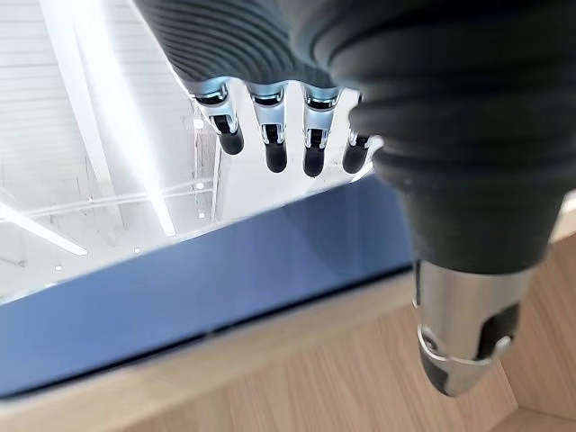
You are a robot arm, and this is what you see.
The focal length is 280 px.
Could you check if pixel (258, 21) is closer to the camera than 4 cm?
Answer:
nope
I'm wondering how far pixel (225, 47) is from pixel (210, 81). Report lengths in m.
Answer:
0.022 m
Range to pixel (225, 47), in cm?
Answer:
7.4 cm
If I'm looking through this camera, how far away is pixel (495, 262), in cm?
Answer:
5.5 cm
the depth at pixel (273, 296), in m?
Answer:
0.122 m
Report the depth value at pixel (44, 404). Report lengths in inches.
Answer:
4.1 in
